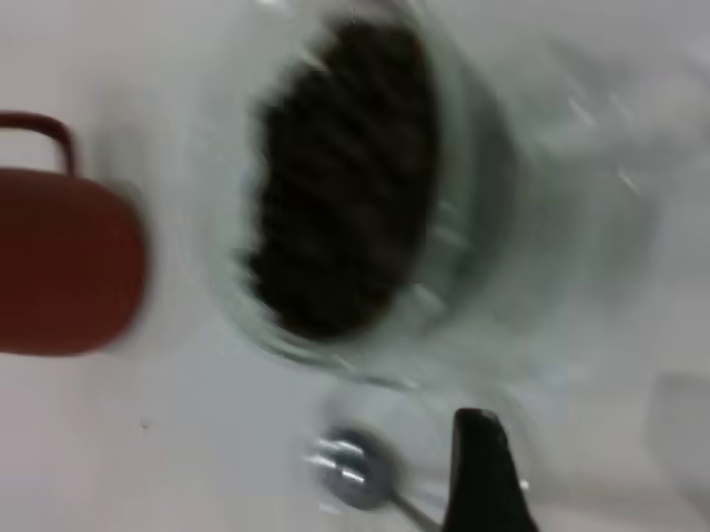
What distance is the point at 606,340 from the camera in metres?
0.190

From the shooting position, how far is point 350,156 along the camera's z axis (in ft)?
0.524

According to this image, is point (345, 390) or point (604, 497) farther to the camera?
point (345, 390)

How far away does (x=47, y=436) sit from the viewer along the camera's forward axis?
418 mm

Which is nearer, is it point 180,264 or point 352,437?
point 352,437

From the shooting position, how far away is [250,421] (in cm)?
29.1

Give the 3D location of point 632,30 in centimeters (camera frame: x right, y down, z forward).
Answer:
(7.7, -6.6, 18.6)

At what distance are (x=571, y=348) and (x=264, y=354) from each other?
0.137 metres

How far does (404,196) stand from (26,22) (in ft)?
1.430

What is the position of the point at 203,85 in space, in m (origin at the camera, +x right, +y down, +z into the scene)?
(-0.070, -0.090, 0.326)

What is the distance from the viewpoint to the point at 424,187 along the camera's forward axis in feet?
0.480

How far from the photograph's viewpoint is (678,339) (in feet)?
0.581

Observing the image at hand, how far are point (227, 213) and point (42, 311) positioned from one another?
9.5 centimetres

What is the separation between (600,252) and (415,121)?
7.6 centimetres

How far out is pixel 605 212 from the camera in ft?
0.625

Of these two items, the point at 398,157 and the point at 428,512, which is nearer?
the point at 398,157

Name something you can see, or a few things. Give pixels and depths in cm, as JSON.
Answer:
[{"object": "beans", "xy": [345, 178], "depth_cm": 16.0}]

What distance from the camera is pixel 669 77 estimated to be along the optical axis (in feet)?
0.588
